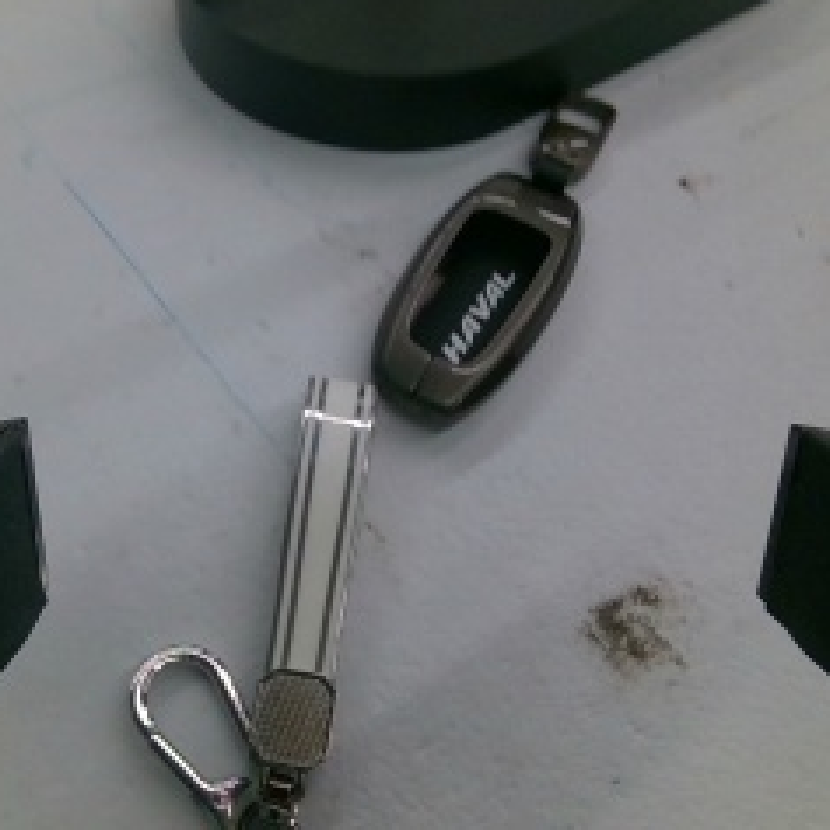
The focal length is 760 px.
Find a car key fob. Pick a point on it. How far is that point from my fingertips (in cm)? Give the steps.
Where the fingertips would meet: at (390, 460), depth: about 11.4 cm
Car key fob: at (481, 285), depth: about 21.5 cm
Ahead = object depth - fingertip depth = 21.5 - 11.4 = 10.1 cm
Right of the fingertips: about 3.4 cm
Down from the fingertips: about -4.3 cm
Total distance = sqrt(ahead^2 + right^2 + down^2) = sqrt(10.1^2 + 3.4^2 + (-4.3)^2) = 11.5 cm
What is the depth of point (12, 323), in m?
0.212
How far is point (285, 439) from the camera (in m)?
0.197
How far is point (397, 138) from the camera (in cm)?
24.9
